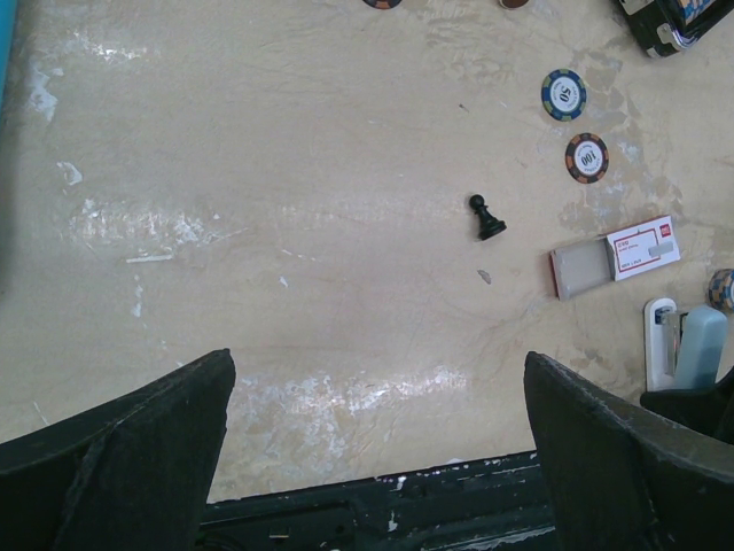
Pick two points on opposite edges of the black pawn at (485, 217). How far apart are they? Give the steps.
Actual size ≈ 3.2 cm
Opposite edges: (475, 195), (494, 234)
Size in the image = √((494 − 475)² + (234 − 195)²) = 43 px
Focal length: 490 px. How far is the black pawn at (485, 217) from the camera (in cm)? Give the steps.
Distance = focal length × actual size / size in the image = 490 × 3.2 / 43 = 36.5 cm
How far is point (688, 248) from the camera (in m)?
0.431
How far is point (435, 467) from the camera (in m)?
0.366
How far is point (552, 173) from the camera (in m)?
0.384
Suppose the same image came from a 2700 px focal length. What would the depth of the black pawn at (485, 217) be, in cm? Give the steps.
Distance = focal length × actual size / size in the image = 2700 × 3.2 / 43 = 200.9 cm
